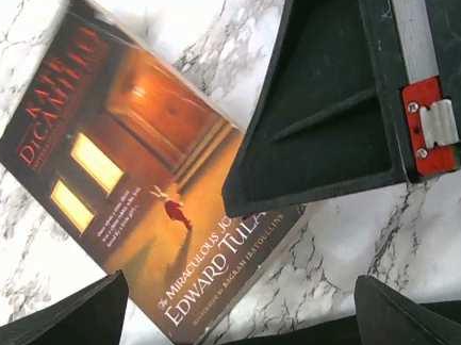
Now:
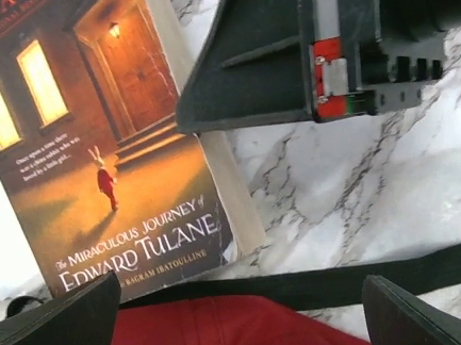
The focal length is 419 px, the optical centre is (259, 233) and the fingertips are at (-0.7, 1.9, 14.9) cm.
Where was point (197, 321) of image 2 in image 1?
out of view
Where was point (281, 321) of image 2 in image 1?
out of view
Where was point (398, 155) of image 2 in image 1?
[429, 208]
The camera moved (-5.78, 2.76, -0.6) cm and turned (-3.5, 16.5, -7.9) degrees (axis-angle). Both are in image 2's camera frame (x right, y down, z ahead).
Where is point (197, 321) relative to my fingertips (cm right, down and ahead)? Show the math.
In image 1: out of view, so can't triangulate
Estimated depth ≈ 20.6 cm
Right of the camera = (x - centre x) · depth / focal length = (197 - 259) · 20.6 / 419 = -3.0 cm
Down from the camera = (y - centre y) · depth / focal length = (321 - 233) · 20.6 / 419 = 4.3 cm
Offset = (right, down, depth) - fingertips = (-3.0, 4.3, 20.6) - (-0.7, 1.9, 14.9) = (-2.3, 2.4, 5.7) cm
Between the fingers? no
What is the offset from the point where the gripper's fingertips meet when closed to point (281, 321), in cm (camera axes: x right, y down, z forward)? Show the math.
In image 1: out of view, so can't triangulate
Estimated depth ≈ 20.6 cm
Right of the camera = (x - centre x) · depth / focal length = (281 - 259) · 20.6 / 419 = 1.1 cm
Down from the camera = (y - centre y) · depth / focal length = (321 - 233) · 20.6 / 419 = 4.3 cm
Offset = (right, down, depth) - fingertips = (1.1, 4.3, 20.6) - (-0.7, 1.9, 14.9) = (1.8, 2.4, 5.7) cm
Between the fingers? no
